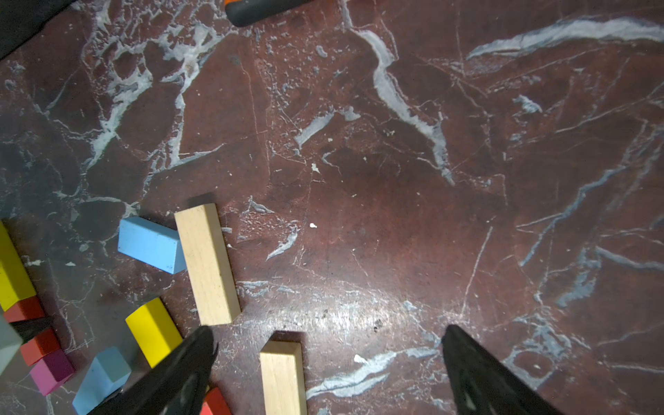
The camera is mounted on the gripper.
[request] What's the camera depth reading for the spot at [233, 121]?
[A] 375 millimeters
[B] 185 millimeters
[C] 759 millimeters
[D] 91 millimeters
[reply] B
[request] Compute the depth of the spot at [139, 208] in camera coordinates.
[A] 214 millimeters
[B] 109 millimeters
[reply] A
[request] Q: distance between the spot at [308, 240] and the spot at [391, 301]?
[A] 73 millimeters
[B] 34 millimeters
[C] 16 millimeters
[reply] A
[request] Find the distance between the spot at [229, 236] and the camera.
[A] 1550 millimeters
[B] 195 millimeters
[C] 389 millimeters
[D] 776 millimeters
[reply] B
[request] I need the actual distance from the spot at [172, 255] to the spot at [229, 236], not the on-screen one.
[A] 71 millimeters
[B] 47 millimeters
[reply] B
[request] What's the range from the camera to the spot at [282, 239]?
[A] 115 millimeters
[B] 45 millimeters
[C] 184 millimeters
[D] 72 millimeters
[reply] C
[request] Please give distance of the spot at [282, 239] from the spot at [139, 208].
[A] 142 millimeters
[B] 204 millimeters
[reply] A
